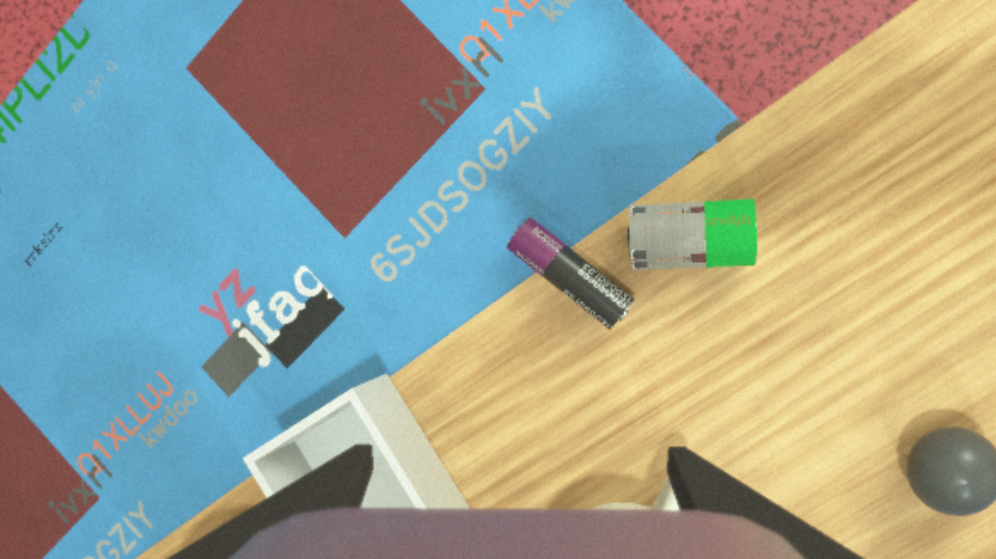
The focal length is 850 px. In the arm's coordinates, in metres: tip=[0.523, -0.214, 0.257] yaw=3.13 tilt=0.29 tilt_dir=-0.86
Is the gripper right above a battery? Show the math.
Battery: at (570, 273)
Where the gripper would land: (623, 327)
Gap right in the picture ≈ -0.026 m
Gap up in the picture ≈ 0.030 m
Picture right, in the arm's axes = (cos(yaw), sin(yaw)) = (cos(3.13), sin(3.13)) = (-1.000, 0.012)
Picture up, in the arm's axes = (-sin(yaw), cos(yaw)) = (-0.012, -1.000)
Move = gap right × picture right + gap up × picture up = -0.026 × (-1.000, 0.012) + 0.030 × (-0.012, -1.000) = (0.026, -0.030) m
Target = tip + move = (0.523, -0.214) + (0.026, -0.030) = (0.549, -0.244) m
Length of the move = √(0.026² + (-0.030)²) = 0.040 m
Lined up (within 0.02 m)? 0.040 ≥ 0.02, so no
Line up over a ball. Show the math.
Ball: at (955, 471)
Where the gripper would land: (623, 327)
Gap right in the picture ≈ 0.157 m
Gap up in the picture ≈ -0.058 m
Picture right, in the arm's axes = (cos(yaw), sin(yaw)) = (cos(3.13), sin(3.13)) = (-1.000, 0.012)
Picture up, in the arm's axes = (-sin(yaw), cos(yaw)) = (-0.012, -1.000)
Move = gap right × picture right + gap up × picture up = 0.157 × (-1.000, 0.012) + (-0.058) × (-0.012, -1.000) = (-0.156, 0.060) m
Target = tip + move = (0.523, -0.214) + (-0.156, 0.060) = (0.367, -0.154) m
Length of the move = √((-0.156)² + 0.060²) = 0.167 m
Lined up before the move (within 0.02 m)? 0.167 ≥ 0.02, so no
